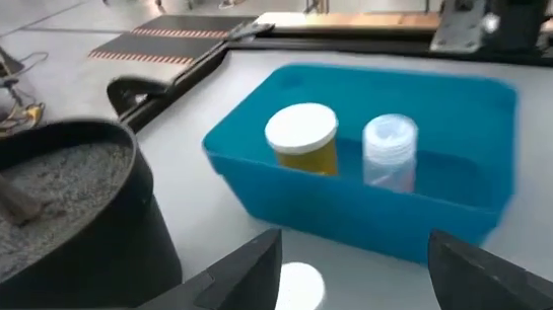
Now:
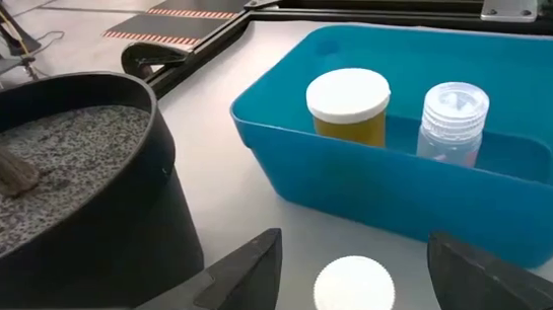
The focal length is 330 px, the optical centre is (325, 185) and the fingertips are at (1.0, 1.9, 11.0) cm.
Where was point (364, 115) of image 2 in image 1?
[315, 146]
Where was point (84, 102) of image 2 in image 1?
[76, 141]
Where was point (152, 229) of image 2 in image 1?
[135, 247]
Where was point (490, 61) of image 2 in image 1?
[423, 94]
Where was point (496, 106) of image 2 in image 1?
[432, 131]
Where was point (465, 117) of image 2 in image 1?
[397, 145]
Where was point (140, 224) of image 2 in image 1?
[125, 244]
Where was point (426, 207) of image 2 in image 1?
[365, 221]
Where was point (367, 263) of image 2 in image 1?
[303, 269]
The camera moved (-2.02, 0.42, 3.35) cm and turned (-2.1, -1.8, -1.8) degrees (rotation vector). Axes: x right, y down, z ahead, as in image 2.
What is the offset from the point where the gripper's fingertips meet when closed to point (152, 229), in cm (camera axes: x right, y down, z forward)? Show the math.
In image 1: (135, 247)
Lens distortion: small
Without the rotation = (135, 247) rotated by (2.1, 1.8, 1.8) degrees = (148, 228)
Shift in x = 148 − 152 = -4 px, too small to triangulate
Estimated depth ≈ 12.8 cm
Right of the camera = (x − centre x) × depth ÷ focal length = (152 − 325) × 12.8 ÷ 330 = -6.7 cm
Down from the camera = (y − centre y) × depth ÷ focal length = (229 − 185) × 12.8 ÷ 330 = 1.7 cm
From the fingertips = (right, down, depth) − fingertips = (-6.7, 1.7, 12.8) − (1.0, 1.9, 11.0) = (-7.7, -0.2, 1.8) cm
Between the fingers? no
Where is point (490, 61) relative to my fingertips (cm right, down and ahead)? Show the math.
In image 1: (423, 94)
Lens distortion: small
Without the rotation = (423, 94) rotated by (2.1, 1.8, 1.8) degrees = (439, 83)
Shift in x = 439 − 490 = -51 px
Pixels from centre = 439 − 325 = 114 px
Depth = (focal length × move right − pixels from centre × move ahead) ÷ shift = (330 × (-2.02) − 114 × 3.35) ÷ (-51) = (-666.6 − 381.9) ÷ (-51) = -1048.5 ÷ (-51) = 20.6 cm
Right of the camera ≈ 10.4 cm
Down from the camera ≈ -7.9 cm
From the fingertips = (right, down, depth) − fingertips = (10.4, -7.9, 20.6) − (1.0, 1.9, 11.0) = (9.4, -9.8, 9.6) cm
Between the fingers? no
